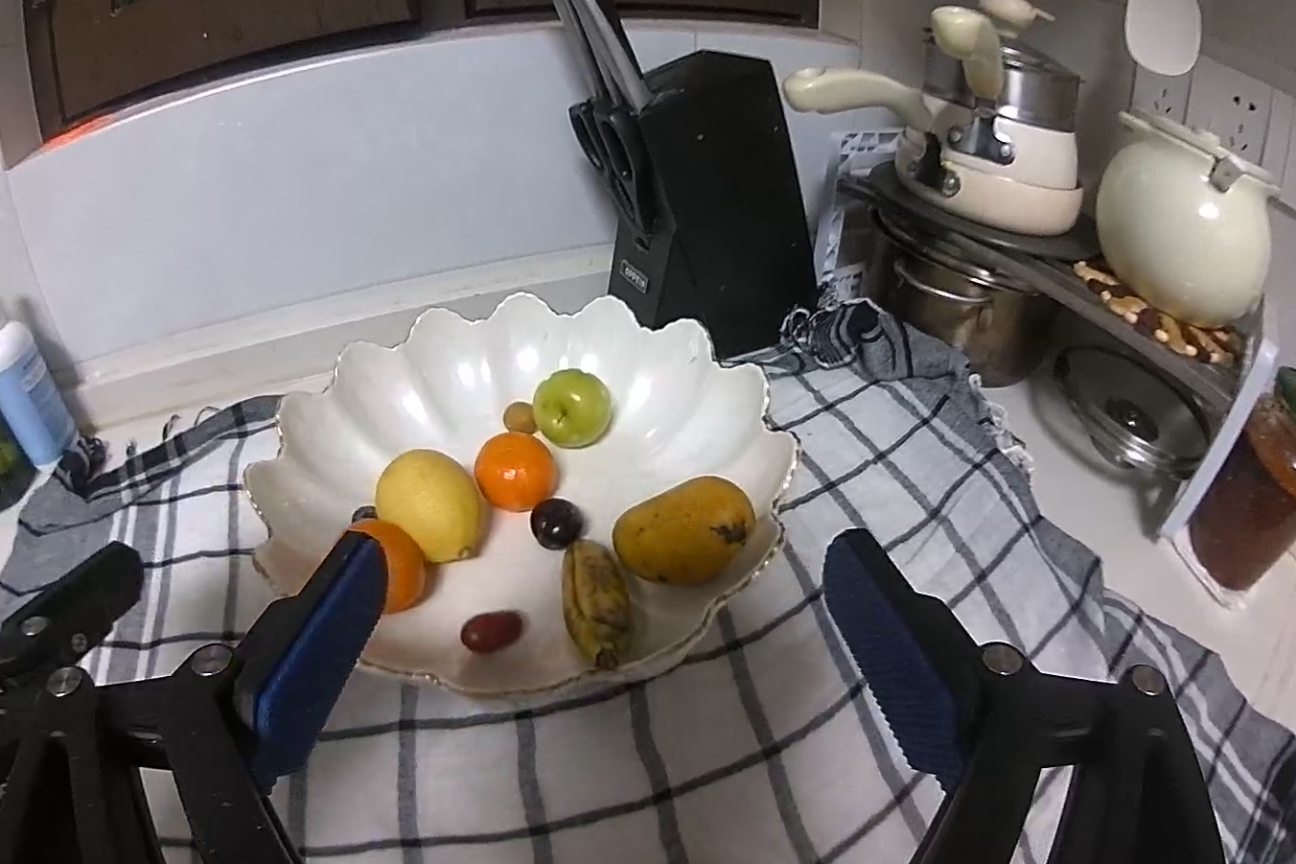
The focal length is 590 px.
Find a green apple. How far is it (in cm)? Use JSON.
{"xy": [572, 404], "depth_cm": 35.0}
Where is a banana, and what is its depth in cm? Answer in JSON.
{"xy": [598, 620], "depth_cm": 21.5}
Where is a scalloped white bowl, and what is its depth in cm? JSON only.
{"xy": [689, 417], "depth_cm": 36.0}
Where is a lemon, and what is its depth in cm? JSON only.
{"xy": [428, 495], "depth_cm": 27.3}
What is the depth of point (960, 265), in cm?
38.6
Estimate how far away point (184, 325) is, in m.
0.403
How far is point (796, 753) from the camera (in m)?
0.210
